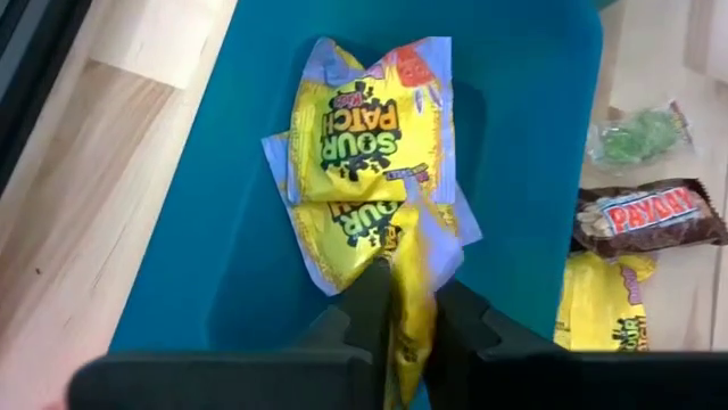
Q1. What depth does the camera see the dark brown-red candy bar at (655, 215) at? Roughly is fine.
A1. Estimated at 0.18m.

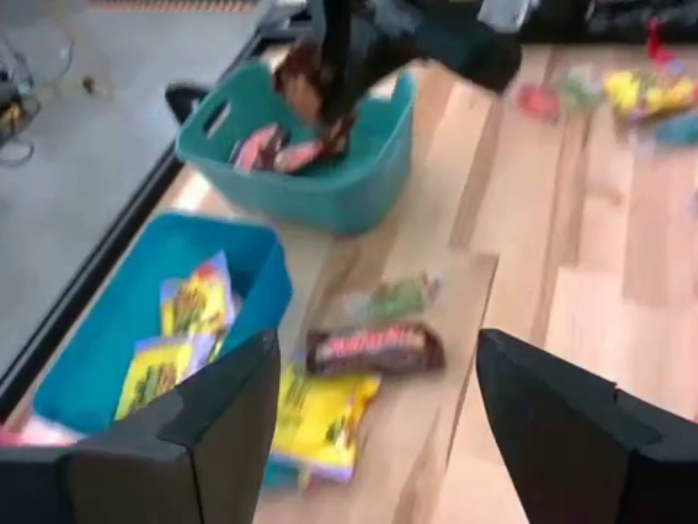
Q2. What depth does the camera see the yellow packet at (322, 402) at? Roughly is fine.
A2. Estimated at 0.33m.

